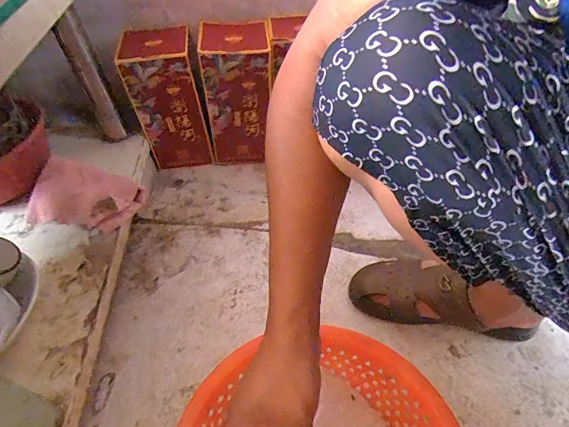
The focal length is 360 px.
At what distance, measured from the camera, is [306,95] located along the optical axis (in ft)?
1.01

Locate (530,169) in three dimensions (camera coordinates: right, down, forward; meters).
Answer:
(0.147, -0.026, 0.218)

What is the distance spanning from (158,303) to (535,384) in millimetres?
592

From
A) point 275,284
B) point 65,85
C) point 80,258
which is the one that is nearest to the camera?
point 275,284

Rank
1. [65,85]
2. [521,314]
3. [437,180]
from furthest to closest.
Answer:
[65,85] → [521,314] → [437,180]

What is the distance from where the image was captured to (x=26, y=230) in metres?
0.66

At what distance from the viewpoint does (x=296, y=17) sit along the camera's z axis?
0.75m

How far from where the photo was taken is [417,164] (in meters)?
0.23

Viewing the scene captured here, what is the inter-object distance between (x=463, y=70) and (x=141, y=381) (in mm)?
567

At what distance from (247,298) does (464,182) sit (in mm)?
466

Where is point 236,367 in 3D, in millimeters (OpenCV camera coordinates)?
(-58, 185, 440)

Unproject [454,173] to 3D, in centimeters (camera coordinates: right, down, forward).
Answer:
(10.3, -2.4, 22.2)

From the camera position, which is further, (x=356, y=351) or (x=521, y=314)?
(x=521, y=314)

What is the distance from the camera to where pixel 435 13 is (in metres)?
0.21

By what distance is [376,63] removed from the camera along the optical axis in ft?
0.68

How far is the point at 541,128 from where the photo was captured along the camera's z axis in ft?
0.70

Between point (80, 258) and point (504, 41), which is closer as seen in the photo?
point (504, 41)

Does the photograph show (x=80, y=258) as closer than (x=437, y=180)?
No

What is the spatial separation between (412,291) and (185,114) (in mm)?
571

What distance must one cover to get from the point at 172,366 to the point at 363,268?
346 millimetres

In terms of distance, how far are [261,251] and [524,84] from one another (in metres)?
0.54

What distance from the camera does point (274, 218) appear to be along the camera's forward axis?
0.34m

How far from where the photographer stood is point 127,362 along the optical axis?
1.847ft
